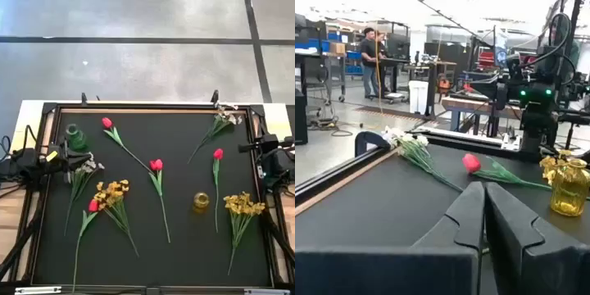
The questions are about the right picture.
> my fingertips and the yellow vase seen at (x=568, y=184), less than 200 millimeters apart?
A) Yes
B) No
B) No
